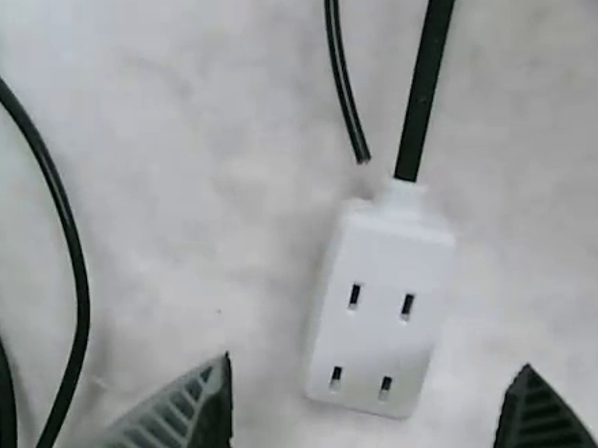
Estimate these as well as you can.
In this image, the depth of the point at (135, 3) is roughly 15 cm.
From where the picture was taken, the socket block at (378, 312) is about 15 cm away.
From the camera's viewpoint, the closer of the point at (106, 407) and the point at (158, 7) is the point at (158, 7).
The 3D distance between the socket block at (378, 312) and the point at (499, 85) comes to 6 cm.
